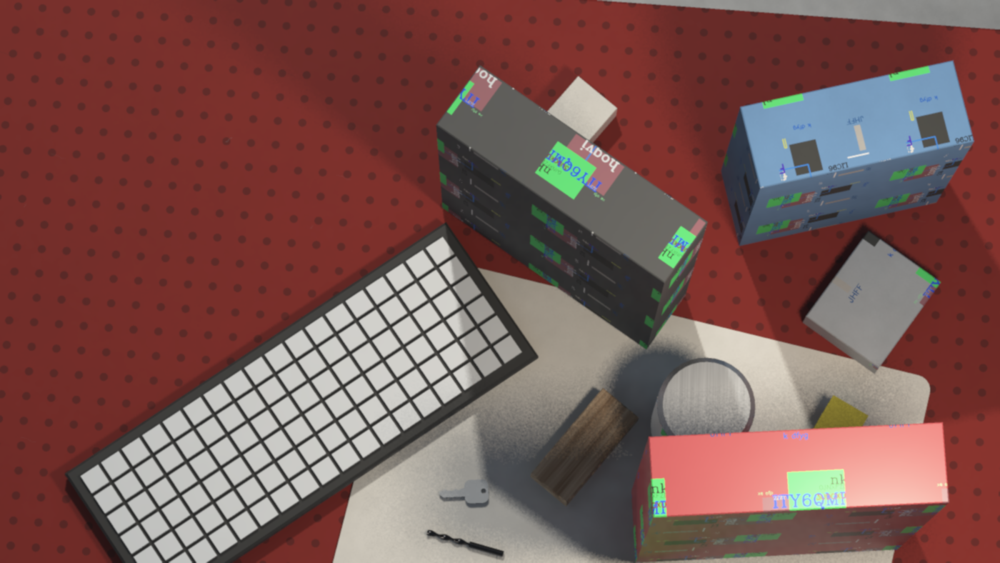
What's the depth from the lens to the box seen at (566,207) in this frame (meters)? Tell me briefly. Maybe 2.27 m.
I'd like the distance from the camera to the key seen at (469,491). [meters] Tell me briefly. About 2.50 m.
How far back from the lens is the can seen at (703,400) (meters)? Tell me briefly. About 2.41 m from the camera.
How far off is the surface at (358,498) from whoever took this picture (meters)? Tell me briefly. Around 2.51 m.
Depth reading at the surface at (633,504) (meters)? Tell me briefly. Its depth is about 2.49 m.
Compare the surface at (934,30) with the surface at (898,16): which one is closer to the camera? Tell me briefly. That's the surface at (934,30).
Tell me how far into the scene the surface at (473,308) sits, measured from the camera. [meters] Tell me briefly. Its depth is about 2.52 m.
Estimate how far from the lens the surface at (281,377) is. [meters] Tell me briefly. Somewhere near 2.51 m.
